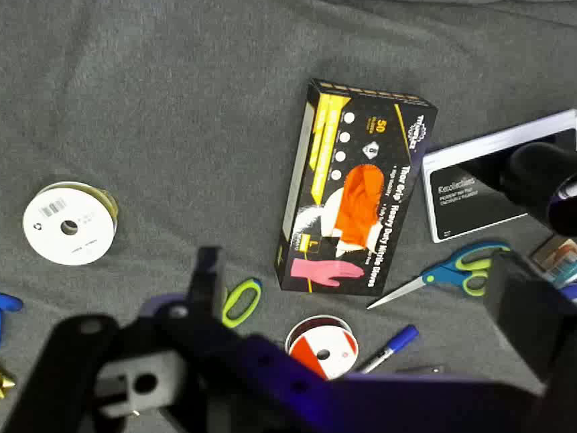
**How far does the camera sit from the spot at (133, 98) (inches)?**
It's 21.0 in away.

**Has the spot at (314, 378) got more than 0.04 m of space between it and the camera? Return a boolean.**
true

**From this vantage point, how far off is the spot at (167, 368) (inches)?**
The depth is 4.4 in.

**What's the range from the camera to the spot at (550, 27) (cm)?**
The spot at (550, 27) sits about 57.9 cm away.

